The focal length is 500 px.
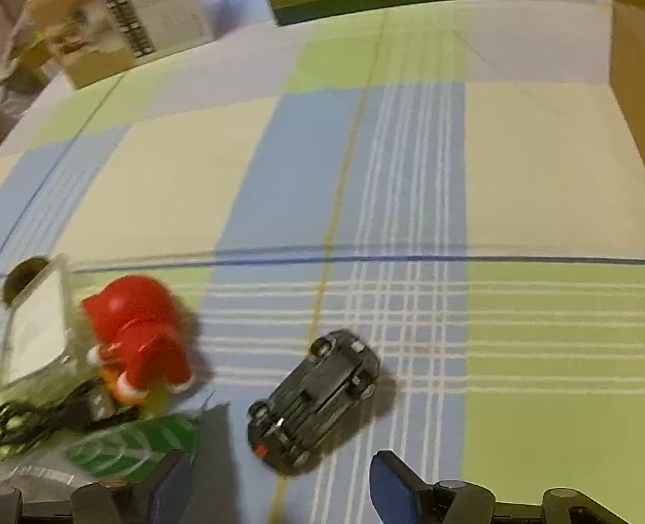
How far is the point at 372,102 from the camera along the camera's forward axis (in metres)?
0.368

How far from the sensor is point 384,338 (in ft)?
0.787

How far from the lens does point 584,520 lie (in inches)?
2.90

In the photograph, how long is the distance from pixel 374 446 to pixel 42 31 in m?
0.545

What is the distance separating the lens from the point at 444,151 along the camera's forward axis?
0.316 m

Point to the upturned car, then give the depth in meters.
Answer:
(315, 404), 0.202 meters

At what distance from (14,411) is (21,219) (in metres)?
0.219

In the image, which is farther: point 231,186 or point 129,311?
point 231,186

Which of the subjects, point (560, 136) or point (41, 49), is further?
point (41, 49)

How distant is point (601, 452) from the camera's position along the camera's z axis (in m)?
0.180

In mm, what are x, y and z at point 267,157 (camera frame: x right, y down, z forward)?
(-38, -74, 352)

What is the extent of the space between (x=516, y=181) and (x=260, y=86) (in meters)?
0.237

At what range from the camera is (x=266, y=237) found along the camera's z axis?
301mm

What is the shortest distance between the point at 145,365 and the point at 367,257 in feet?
0.421

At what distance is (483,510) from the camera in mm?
80

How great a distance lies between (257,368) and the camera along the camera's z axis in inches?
9.62

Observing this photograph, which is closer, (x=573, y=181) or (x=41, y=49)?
(x=573, y=181)

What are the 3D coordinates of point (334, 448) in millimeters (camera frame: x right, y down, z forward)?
(6, 80, 209)
